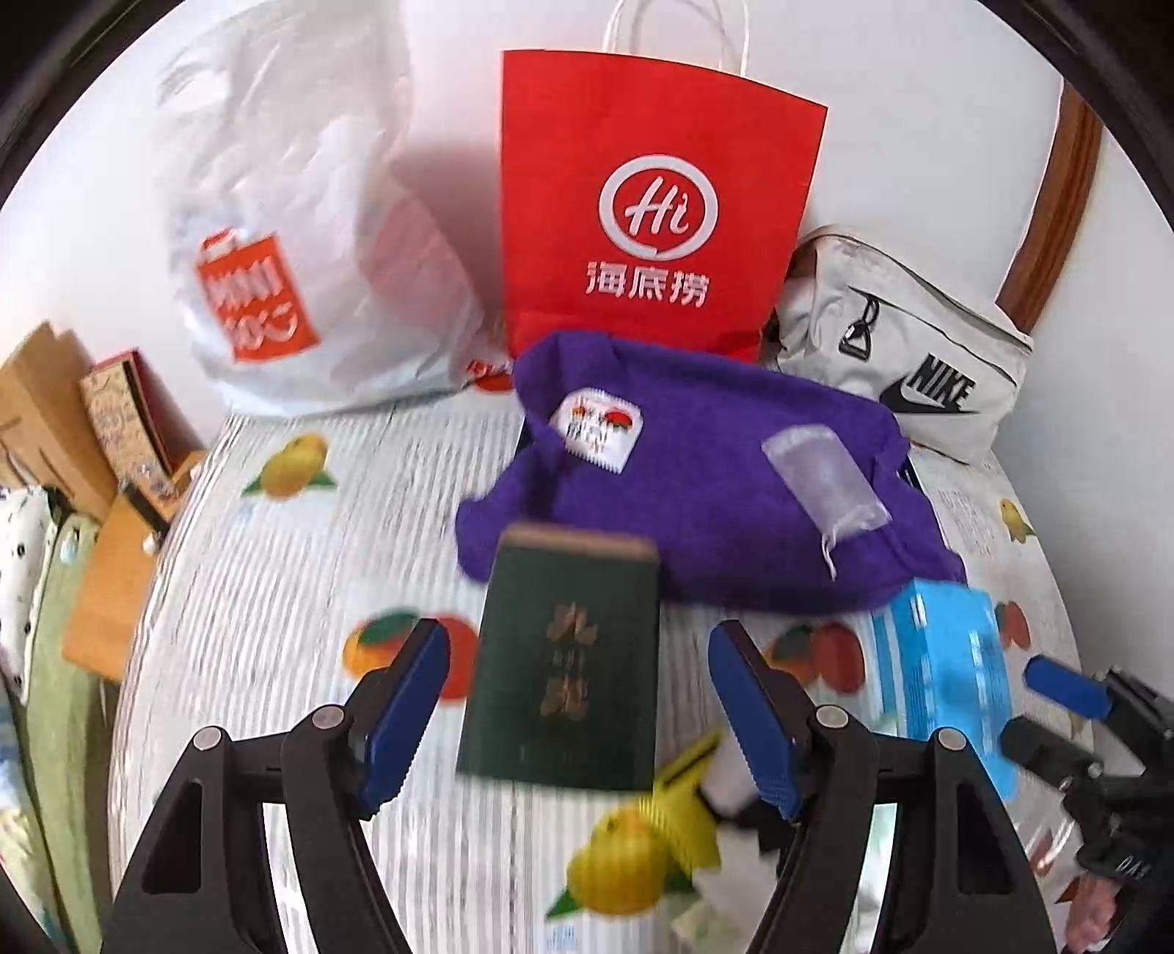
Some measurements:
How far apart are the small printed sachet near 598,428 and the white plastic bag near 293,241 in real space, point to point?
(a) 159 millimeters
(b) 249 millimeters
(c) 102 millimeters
b
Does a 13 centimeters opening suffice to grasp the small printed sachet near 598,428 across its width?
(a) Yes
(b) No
a
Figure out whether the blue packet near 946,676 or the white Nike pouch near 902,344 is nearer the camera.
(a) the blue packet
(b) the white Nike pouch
a
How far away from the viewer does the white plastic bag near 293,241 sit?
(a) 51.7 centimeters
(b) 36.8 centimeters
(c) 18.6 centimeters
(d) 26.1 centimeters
c
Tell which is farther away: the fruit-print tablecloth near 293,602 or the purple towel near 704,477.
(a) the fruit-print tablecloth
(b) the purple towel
b
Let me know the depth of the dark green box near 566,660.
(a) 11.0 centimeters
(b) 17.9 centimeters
b
